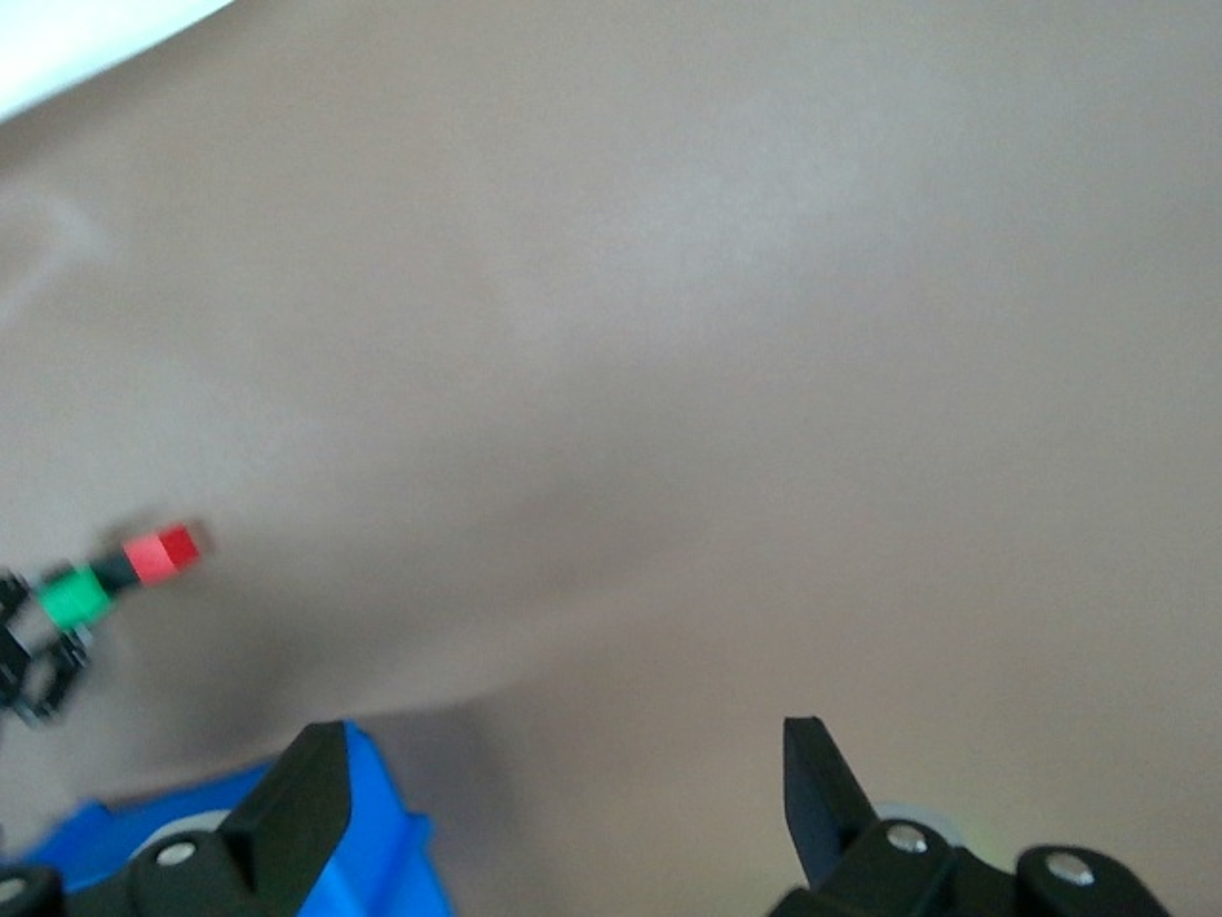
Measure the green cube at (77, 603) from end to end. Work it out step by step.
Physical size ≈ 4.6 cm
Edge pixels: (59, 577), (90, 623)
Apparent size = √((90 − 59)² + (623 − 577)²) = 55 px
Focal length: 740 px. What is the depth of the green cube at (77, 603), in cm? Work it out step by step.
Depth = focal length × physical size ÷ apparent size = 740 × 4.6 ÷ 55 = 61.9 cm
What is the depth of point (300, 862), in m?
0.13
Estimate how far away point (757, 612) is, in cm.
66.1
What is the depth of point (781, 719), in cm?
68.3
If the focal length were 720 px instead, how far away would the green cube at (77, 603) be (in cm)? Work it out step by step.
Depth = focal length × physical size ÷ apparent size = 720 × 4.6 ÷ 55 = 60.2 cm
